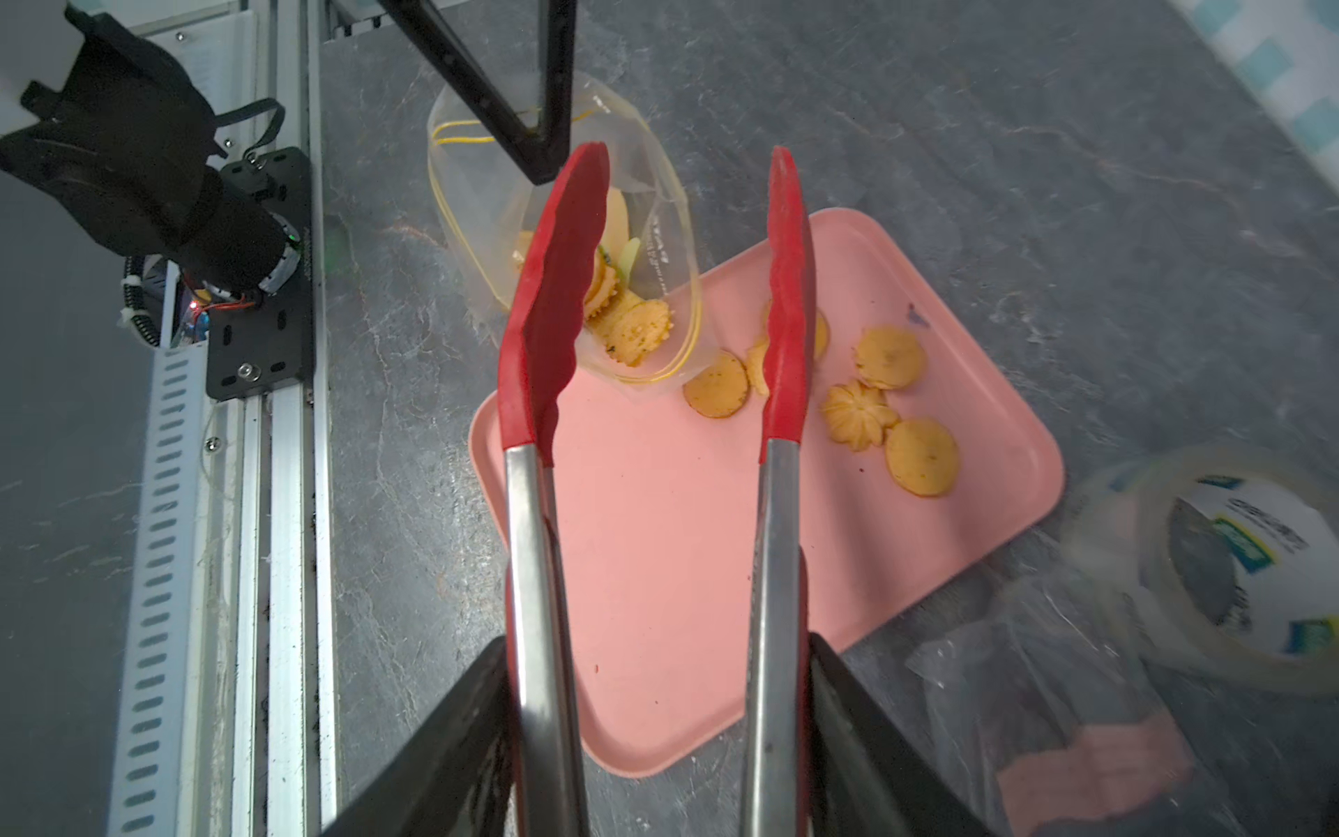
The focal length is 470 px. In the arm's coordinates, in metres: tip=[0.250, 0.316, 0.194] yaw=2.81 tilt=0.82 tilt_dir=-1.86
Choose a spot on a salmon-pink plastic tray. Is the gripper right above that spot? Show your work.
Salmon-pink plastic tray: pixel (653, 469)
Spot straight below the gripper: (676, 622)
Offset right in the picture ~ -0.013 m
Offset up in the picture ~ 0.081 m
Picture right, in the arm's axes = (cos(yaw), sin(yaw)) = (cos(2.81), sin(2.81)) = (-0.946, 0.326)
Picture up, in the arm's axes = (-sin(yaw), cos(yaw)) = (-0.326, -0.946)
Move = offset right * picture right + offset up * picture up = -0.013 * (-0.946, 0.326) + 0.081 * (-0.326, -0.946) = (-0.014, -0.081) m
Goal = tip + move = (0.250, 0.316) + (-0.014, -0.081) = (0.236, 0.235) m
Length of the move = sqrt((-0.014)**2 + (-0.081)**2) = 0.082 m
Lined up (within 0.02 m)? 0.082 >= 0.02, so no
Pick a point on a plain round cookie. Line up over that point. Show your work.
Plain round cookie: pixel (923, 460)
Spot straight below the gripper: (676, 622)
Offset right in the picture ~ 0.146 m
Offset up in the picture ~ 0.083 m
Picture right, in the arm's axes = (cos(yaw), sin(yaw)) = (cos(2.81), sin(2.81)) = (-0.946, 0.326)
Picture up, in the arm's axes = (-sin(yaw), cos(yaw)) = (-0.326, -0.946)
Move = offset right * picture right + offset up * picture up = 0.146 * (-0.946, 0.326) + 0.083 * (-0.326, -0.946) = (-0.165, -0.031) m
Goal = tip + move = (0.250, 0.316) + (-0.165, -0.031) = (0.085, 0.285) m
Length of the move = sqrt((-0.165)**2 + (-0.031)**2) = 0.168 m
Lined up before the move (within 0.02 m)? 0.168 >= 0.02, so no
